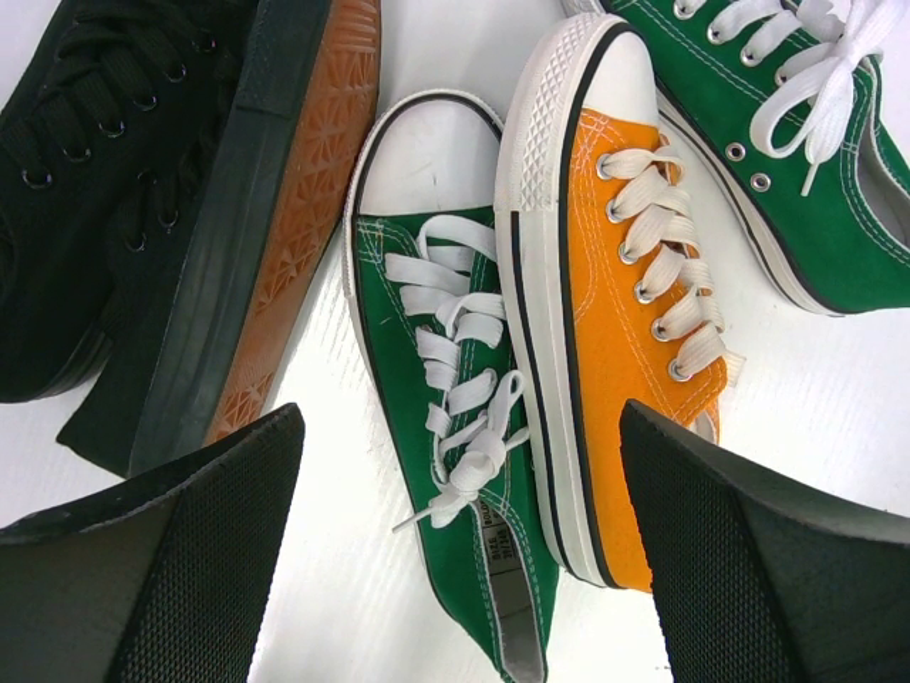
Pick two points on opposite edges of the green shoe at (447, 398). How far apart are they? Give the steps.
Actual size ≈ 23.8 cm
Edge pixels: (409, 97), (478, 643)
Size in pixels = √((478 − 409)² + (643 − 97)²) = 550 px
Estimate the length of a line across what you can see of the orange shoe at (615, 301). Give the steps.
Actual size ≈ 8.2 cm
Edge pixels: (509, 320), (711, 285)
Size in pixels = √((711 − 509)² + (320 − 285)²) = 205 px
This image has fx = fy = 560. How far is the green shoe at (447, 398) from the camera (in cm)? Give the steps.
Distance from the camera = focal length × actual size ÷ size in pixels = 560 × 23.8 ÷ 550 = 24.2 cm
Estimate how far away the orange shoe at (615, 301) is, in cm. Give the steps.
Distance from the camera = focal length × actual size ÷ size in pixels = 560 × 8.2 ÷ 205 = 22.4 cm
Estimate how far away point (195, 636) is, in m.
0.09
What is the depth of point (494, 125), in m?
0.23
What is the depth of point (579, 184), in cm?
20.8
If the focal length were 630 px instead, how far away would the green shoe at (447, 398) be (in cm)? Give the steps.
Distance from the camera = focal length × actual size ÷ size in pixels = 630 × 23.8 ÷ 550 = 27.3 cm
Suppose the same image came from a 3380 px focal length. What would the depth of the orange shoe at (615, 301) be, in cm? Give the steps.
Distance from the camera = focal length × actual size ÷ size in pixels = 3380 × 8.2 ÷ 205 = 135.2 cm
